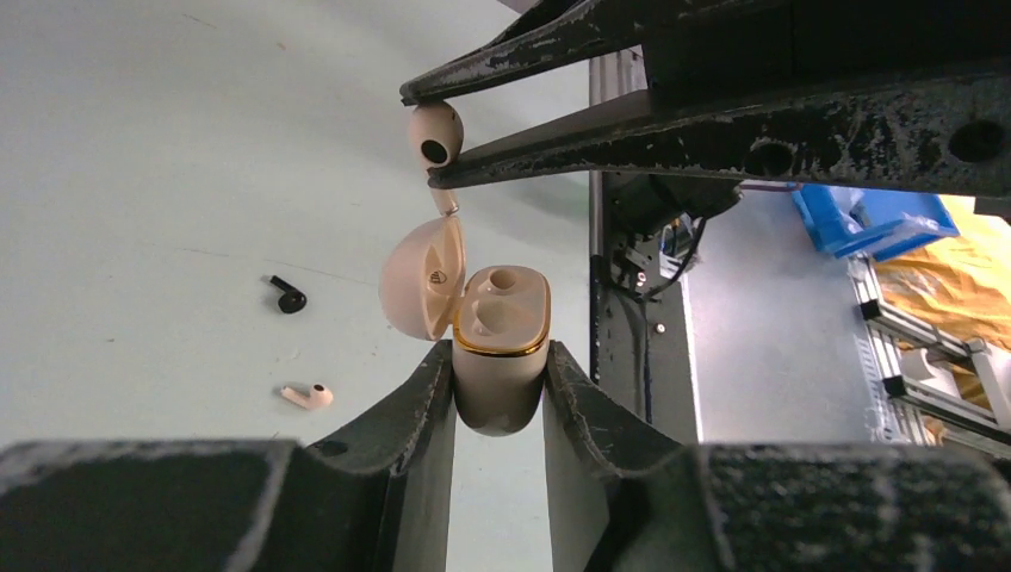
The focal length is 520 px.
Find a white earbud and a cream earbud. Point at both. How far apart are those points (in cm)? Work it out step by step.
White earbud: pixel (317, 399), depth ≈ 33.0 cm
Cream earbud: pixel (436, 125), depth ≈ 12.4 cm
Gap across the image ≈ 15.4 cm
Depth gap = 33.0 - 12.4 = 20.6 cm
Straight-line distance = sqrt(gap across the image^2 + depth gap^2) = sqrt(15.4^2 + 20.6^2) = 25.7 cm
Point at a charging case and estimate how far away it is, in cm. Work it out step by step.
Pixel: (496, 310)
Opposite edges: (415, 230), (539, 396)
Span in pixels = sqrt((539 - 415)^2 + (396 - 230)^2) = 207 px
True span ≈ 5.0 cm
Depth = focal length * true span / span in pixels = 520 * 5.0 / 207 = 12.6 cm
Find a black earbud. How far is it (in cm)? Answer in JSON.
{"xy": [292, 300], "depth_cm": 35.0}
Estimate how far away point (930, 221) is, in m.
0.74
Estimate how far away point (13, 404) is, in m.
0.26
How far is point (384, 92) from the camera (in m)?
0.48
